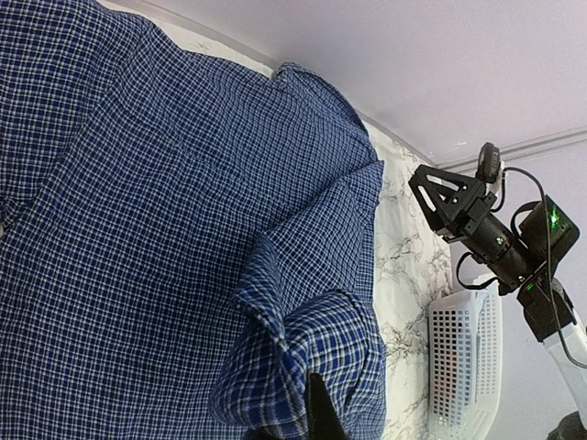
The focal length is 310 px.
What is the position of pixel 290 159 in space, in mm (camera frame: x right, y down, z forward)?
(-10, -75, 347)

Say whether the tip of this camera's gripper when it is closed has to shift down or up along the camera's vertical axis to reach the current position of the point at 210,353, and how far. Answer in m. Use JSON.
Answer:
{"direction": "down", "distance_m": 0.054}

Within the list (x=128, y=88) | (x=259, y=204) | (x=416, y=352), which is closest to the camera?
(x=128, y=88)

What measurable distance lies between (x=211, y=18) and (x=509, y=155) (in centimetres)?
69.5

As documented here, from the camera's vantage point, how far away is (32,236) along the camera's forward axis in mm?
151

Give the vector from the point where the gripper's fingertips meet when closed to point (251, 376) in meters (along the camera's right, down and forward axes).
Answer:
(-0.023, 0.015, 0.035)

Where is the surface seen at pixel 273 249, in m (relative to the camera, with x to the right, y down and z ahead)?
(-0.023, 0.021, 0.277)

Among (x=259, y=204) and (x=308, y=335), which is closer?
(x=308, y=335)

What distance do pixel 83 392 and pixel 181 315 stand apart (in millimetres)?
102

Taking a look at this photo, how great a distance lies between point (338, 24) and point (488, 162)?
0.846 feet

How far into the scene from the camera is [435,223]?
381 millimetres

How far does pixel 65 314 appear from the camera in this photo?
0.167m

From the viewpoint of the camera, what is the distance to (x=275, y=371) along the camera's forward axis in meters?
0.123

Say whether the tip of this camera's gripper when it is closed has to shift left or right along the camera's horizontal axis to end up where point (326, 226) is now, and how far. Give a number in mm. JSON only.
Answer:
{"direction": "right", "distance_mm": 27}

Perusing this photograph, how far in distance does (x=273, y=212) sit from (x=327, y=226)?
0.060 meters

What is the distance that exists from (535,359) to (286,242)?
0.664 metres

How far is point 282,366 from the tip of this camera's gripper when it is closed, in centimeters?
3.2

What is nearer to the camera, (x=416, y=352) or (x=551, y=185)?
(x=416, y=352)

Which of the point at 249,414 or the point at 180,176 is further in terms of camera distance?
the point at 180,176

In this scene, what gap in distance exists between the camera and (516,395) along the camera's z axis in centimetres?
52.9

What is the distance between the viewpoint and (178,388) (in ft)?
0.697

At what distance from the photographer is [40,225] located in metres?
0.156

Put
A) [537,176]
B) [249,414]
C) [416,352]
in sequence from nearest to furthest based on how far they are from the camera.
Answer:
[249,414] < [416,352] < [537,176]

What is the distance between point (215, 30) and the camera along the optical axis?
0.982 feet

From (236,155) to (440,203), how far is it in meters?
0.253

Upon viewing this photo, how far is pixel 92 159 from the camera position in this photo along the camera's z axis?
0.189m

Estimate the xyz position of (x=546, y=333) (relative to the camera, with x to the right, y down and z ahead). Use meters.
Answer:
(0.305, 0.132, 0.282)
